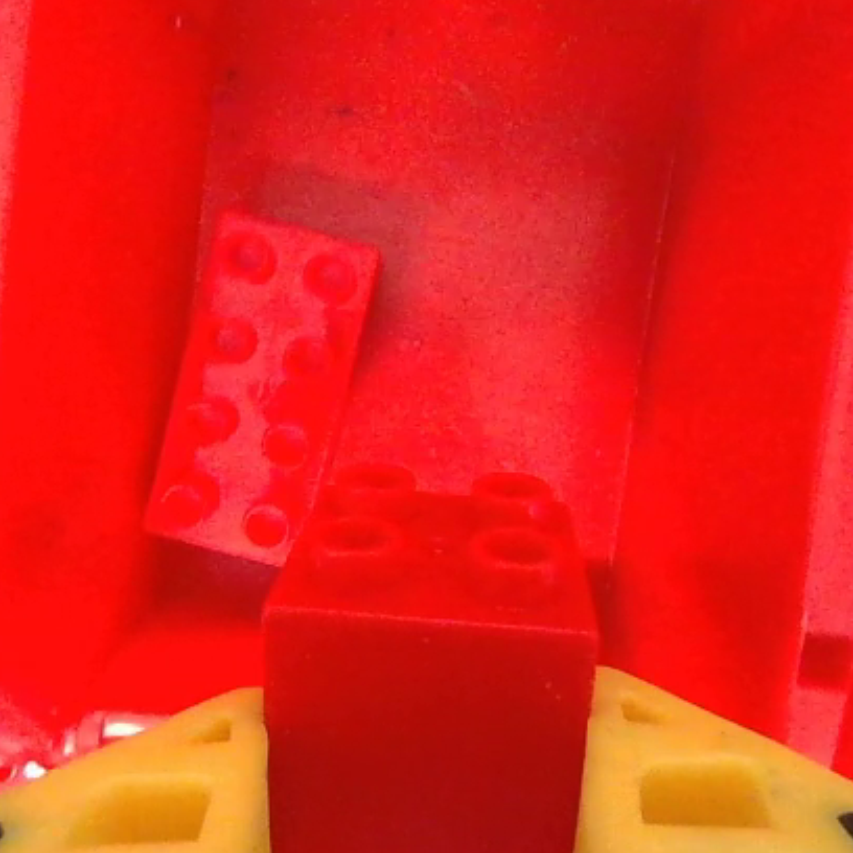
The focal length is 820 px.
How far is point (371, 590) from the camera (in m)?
0.074
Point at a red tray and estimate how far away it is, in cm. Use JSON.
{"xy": [739, 231], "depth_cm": 13.4}
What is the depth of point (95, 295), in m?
0.125
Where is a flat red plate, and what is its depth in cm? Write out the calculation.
Pixel: (262, 381)
Endpoints: (220, 550), (301, 228)
Apparent size = sqrt((301 - 220)^2 + (550 - 228)^2) = 332 px
Actual size ≈ 6.3 cm
Distance from the camera = focal length * actual size / apparent size = 820 * 6.3 / 332 = 15.6 cm
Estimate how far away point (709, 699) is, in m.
0.123
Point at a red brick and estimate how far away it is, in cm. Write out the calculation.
Pixel: (429, 732)
Endpoints: (266, 693), (590, 693)
Apparent size = 590 - 266 = 324 px
Actual size ≈ 2.9 cm
Distance from the camera = focal length * actual size / apparent size = 820 * 2.9 / 324 = 7.3 cm
